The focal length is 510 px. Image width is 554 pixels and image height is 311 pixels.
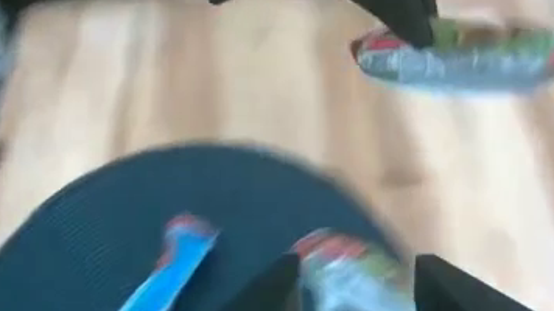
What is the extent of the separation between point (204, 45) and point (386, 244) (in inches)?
11.03

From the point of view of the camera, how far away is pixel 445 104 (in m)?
0.443

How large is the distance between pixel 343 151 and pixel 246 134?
3.50 inches

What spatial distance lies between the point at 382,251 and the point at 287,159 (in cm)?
11.5

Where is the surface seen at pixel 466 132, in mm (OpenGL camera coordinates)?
(162, 19, -424)

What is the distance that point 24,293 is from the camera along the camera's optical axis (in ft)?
1.350

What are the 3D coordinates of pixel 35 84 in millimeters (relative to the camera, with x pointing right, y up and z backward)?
(-245, 71, -536)

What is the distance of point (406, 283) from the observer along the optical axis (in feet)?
1.178

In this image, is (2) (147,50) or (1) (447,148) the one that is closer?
(1) (447,148)

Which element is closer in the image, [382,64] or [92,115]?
[382,64]

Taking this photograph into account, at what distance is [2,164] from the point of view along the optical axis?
1.599 ft

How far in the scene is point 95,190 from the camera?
1.484 feet

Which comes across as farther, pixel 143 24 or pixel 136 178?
pixel 143 24

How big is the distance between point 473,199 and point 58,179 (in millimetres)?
361

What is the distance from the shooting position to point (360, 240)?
0.386 meters

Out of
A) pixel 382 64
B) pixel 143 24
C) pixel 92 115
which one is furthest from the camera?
pixel 143 24

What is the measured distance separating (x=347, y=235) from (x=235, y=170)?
0.375 feet

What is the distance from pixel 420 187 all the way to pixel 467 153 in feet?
0.169

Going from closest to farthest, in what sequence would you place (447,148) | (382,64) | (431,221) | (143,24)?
(382,64), (431,221), (447,148), (143,24)

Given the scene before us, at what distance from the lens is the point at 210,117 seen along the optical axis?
1.566 ft

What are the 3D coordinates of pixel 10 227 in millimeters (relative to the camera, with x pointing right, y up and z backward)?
(-229, -63, -448)

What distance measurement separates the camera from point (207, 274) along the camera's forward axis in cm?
39.3

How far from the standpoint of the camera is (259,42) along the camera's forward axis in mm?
517
